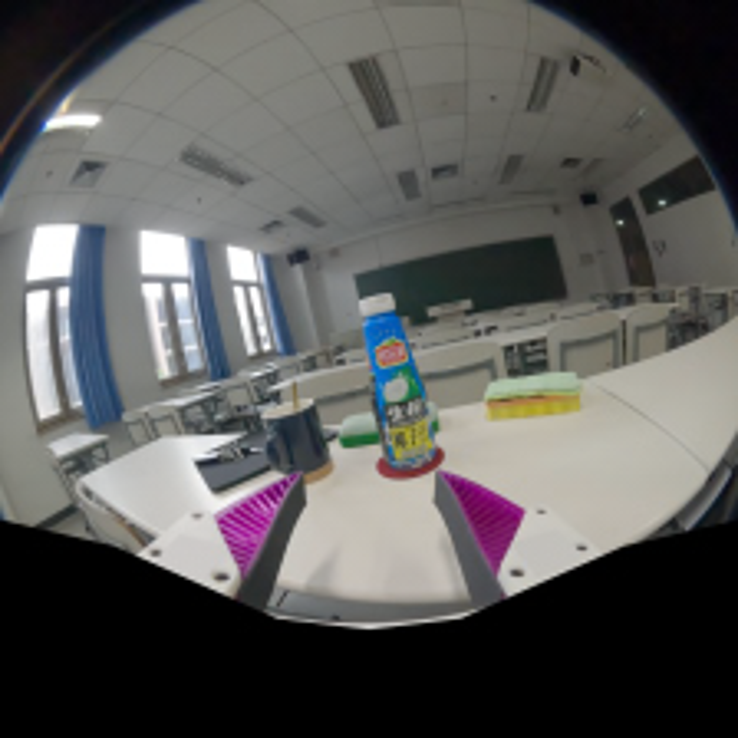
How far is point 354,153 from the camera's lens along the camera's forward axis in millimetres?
2677

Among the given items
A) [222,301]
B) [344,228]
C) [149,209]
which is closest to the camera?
[149,209]

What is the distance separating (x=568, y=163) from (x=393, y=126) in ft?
10.893

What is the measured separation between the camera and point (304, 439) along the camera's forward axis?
1.171 ft

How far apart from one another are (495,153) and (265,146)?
10.161ft

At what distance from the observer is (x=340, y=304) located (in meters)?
6.438

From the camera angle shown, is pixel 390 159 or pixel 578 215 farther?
pixel 578 215

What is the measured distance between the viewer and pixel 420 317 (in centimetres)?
597.5

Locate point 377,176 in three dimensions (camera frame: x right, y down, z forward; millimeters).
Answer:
(111, -2700, 3415)

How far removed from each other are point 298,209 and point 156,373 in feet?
10.428

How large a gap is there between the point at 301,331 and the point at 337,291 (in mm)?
1217

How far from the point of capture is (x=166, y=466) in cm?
51.0

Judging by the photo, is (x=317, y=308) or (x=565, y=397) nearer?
(x=565, y=397)

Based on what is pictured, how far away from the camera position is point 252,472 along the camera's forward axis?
1.338 ft

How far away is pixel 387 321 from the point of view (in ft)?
1.047

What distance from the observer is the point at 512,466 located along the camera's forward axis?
0.284 metres

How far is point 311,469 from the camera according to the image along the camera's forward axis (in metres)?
0.362

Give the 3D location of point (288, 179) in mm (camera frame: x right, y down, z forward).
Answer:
(-1007, -2340, 2919)

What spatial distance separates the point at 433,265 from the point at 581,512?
20.052 feet

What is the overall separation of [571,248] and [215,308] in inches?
286.55

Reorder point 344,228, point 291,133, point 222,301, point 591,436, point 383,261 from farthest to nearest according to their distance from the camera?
point 383,261, point 344,228, point 222,301, point 291,133, point 591,436

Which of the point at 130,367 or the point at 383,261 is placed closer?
the point at 130,367

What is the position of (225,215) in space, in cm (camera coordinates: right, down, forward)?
(-203.4, -215.4, 329.1)
